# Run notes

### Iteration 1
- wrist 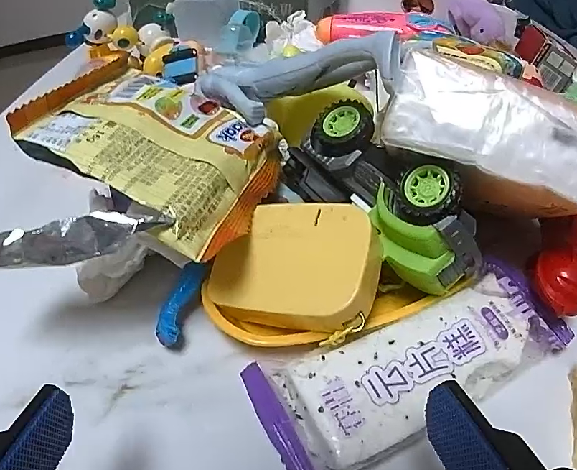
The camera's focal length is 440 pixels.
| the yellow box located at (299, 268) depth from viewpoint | 0.16 m |

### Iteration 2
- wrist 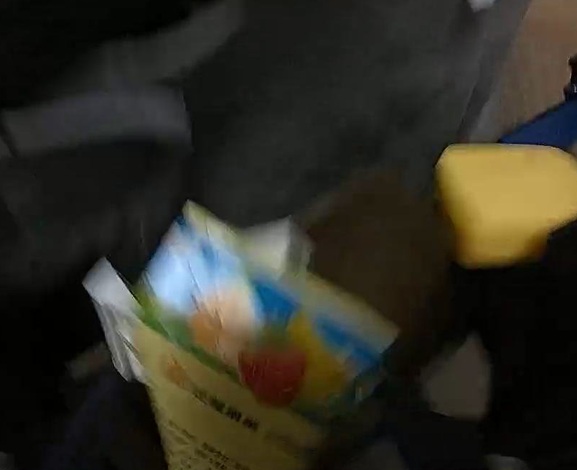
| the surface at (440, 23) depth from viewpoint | 0.25 m |
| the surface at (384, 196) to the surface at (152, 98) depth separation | 0.28 m |
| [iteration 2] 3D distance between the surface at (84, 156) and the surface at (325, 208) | 0.29 m |
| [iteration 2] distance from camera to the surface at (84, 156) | 0.15 m |

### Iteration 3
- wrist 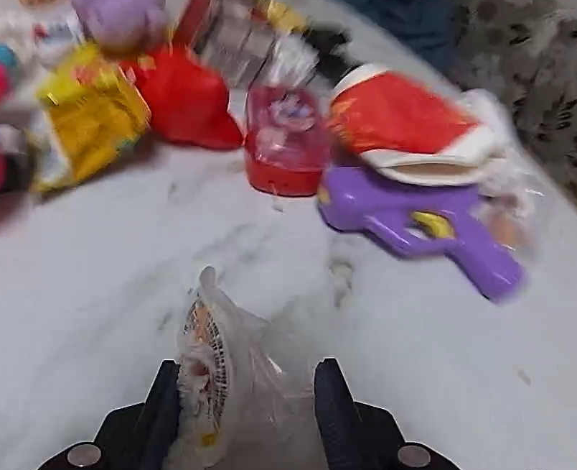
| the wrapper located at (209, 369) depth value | 0.11 m |
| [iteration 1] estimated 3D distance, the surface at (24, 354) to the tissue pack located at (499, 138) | 0.21 m |
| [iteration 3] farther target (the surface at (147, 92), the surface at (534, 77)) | the surface at (534, 77) |
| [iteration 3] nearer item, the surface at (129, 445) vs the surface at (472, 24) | the surface at (129, 445) |
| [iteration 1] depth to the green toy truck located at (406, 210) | 0.16 m |
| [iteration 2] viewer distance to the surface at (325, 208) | 0.41 m |
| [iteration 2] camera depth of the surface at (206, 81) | 0.18 m |
